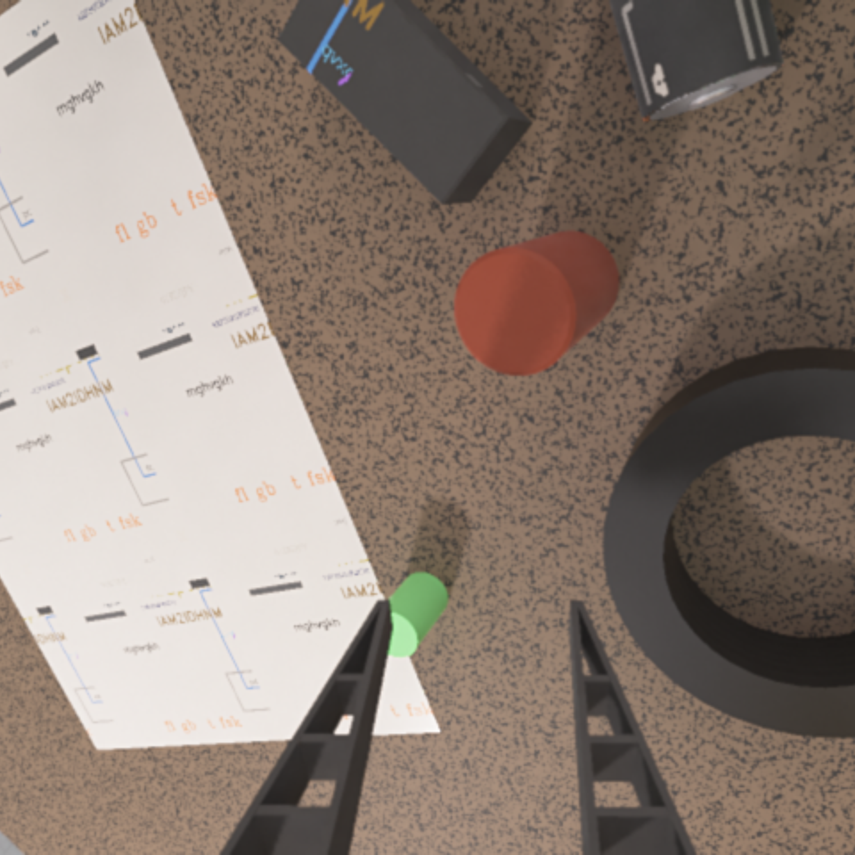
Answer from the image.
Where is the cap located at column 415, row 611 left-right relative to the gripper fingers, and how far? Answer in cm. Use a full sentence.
The left-right offset of the cap located at column 415, row 611 with respect to the end effector is 2.7 cm left.
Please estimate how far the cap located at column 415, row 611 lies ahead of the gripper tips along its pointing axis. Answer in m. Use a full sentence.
Looking down the gripper's axis, the fingertips are behind the cap located at column 415, row 611 by 0.054 m.
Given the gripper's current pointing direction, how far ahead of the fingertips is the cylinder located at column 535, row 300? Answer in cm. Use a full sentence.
The approach depth from the fingertips to the cylinder located at column 535, row 300 is about 3.0 cm.
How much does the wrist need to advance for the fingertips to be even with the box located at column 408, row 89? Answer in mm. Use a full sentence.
Moving straight along its axis, the tool tip reaches the level of the box located at column 408, row 89 after 83 mm.
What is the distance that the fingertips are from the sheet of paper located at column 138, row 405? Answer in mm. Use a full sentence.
The straight-line distance between the gripper tips and the sheet of paper located at column 138, row 405 is 188 mm.
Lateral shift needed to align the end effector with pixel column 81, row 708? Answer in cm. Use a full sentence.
Centering the tool tip on pixel column 81, row 708 calls for a sideways translation of 21.7 cm left.
